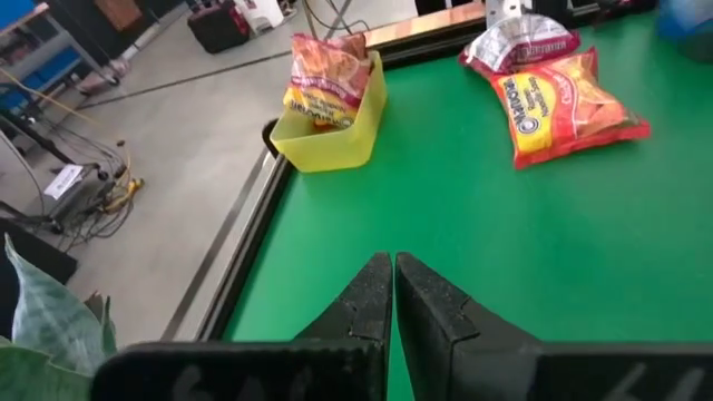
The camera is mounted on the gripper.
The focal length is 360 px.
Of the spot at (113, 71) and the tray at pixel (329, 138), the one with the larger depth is the spot at (113, 71).
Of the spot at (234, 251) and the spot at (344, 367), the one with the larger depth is the spot at (234, 251).
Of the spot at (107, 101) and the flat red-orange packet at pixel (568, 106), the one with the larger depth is the spot at (107, 101).
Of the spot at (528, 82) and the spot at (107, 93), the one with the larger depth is the spot at (107, 93).
